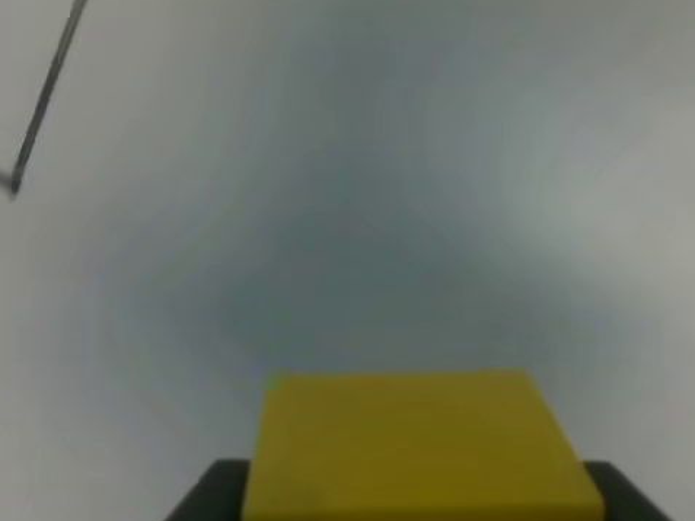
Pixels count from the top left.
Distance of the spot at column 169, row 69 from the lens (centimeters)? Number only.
22.9
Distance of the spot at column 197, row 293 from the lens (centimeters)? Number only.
23.7
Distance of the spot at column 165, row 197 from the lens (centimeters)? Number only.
23.4
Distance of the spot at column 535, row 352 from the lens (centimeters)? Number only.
22.5
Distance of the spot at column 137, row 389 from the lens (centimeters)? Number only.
24.4
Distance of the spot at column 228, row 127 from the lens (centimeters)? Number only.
22.8
